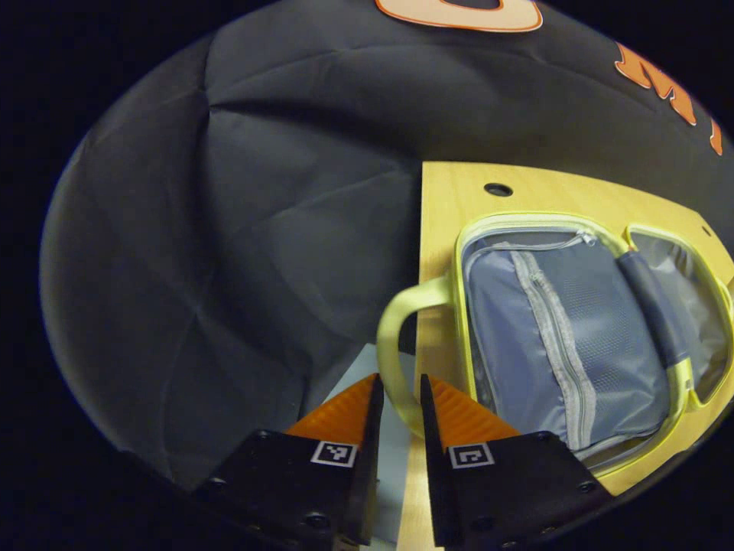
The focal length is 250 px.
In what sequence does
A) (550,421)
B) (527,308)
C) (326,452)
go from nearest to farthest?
(326,452), (550,421), (527,308)

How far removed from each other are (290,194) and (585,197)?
610 millimetres

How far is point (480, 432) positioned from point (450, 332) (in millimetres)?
127

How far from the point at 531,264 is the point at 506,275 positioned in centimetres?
3.6

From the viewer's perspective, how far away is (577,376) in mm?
127

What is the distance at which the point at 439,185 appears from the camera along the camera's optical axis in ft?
1.221

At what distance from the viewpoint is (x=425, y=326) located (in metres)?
0.207

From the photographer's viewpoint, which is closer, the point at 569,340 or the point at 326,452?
the point at 326,452

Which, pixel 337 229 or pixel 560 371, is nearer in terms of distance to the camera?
pixel 560 371

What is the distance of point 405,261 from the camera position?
2.188 feet

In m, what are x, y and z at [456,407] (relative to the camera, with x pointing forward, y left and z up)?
(0.099, -0.042, -0.075)

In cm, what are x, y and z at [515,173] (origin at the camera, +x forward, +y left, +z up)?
(37.8, -28.4, 23.4)

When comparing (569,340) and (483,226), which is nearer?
(569,340)

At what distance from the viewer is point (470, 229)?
0.220 m

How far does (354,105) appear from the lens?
37.5 centimetres

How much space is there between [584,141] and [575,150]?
0.039 metres

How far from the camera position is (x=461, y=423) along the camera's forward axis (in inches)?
3.29

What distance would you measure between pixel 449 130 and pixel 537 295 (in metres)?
0.434

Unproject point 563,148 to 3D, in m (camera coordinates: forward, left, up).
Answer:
(0.351, -0.435, 0.345)

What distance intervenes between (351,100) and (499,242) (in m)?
0.416

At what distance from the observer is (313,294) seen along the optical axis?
67.7 centimetres

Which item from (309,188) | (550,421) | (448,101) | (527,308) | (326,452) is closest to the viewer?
(326,452)

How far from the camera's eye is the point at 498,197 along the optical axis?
321mm
